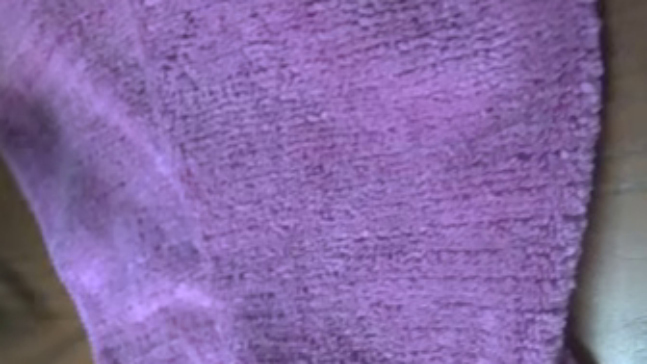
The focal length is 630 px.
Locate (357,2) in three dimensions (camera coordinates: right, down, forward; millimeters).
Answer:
(10, -48, 171)

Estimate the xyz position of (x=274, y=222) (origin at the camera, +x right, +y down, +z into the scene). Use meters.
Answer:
(-0.015, 0.013, 0.204)

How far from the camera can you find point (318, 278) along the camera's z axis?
20.1 cm

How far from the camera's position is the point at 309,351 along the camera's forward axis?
20.7 cm

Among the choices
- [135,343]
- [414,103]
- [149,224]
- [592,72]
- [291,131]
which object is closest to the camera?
[592,72]

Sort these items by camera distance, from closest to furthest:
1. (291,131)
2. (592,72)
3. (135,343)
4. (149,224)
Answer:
(592,72) → (291,131) → (149,224) → (135,343)

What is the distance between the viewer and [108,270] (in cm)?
26.9

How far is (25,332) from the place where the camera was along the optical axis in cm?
32.9

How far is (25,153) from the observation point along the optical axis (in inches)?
11.31

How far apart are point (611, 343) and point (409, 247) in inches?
2.44

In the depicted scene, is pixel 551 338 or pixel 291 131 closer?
pixel 551 338

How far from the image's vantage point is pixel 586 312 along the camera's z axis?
0.525ft

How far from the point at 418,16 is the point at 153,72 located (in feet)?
0.303

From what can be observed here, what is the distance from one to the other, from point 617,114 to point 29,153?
0.791ft

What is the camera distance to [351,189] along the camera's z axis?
0.620 ft

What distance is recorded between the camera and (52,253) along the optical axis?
29.3cm

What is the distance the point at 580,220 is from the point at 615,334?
0.037m

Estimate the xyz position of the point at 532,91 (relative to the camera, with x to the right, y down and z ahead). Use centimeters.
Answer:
(5.1, -2.2, 15.0)

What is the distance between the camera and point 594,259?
156mm

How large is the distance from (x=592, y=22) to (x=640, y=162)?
0.036m

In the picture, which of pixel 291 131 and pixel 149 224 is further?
pixel 149 224

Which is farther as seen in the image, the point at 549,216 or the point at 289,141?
the point at 289,141

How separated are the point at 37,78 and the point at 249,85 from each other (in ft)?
0.383
